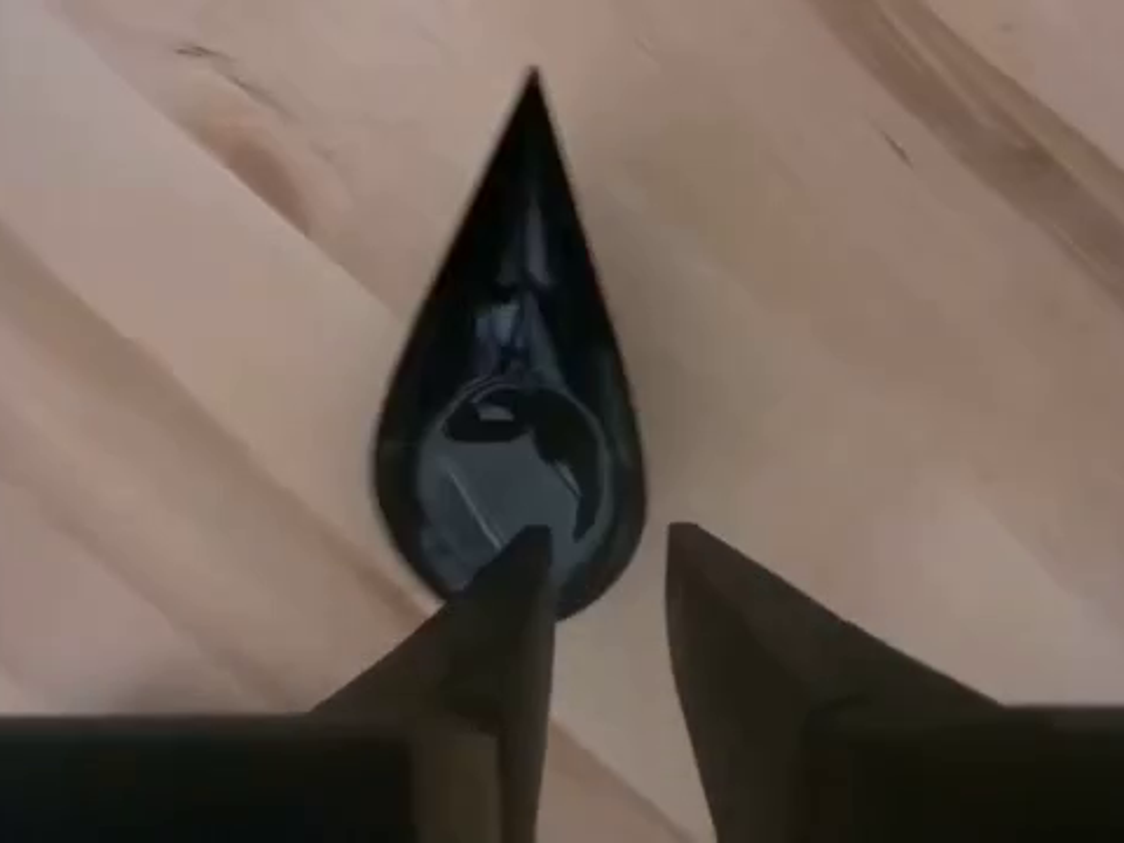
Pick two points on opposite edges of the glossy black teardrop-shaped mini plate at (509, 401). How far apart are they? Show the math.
Actual size ≈ 4.1 cm
Opposite edges: (388, 392), (612, 326)
Size in the image = √((612 − 388)² + (392 − 326)²) = 234 px
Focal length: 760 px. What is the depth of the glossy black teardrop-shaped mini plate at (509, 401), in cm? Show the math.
Depth = focal length × actual size ÷ size in the image = 760 × 4.1 ÷ 234 = 13.3 cm
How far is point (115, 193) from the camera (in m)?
0.148
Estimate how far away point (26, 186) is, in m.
0.151
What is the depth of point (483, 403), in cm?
13.0
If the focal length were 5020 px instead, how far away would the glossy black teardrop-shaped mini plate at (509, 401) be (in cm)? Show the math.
Depth = focal length × actual size ÷ size in the image = 5020 × 4.1 ÷ 234 = 88.0 cm
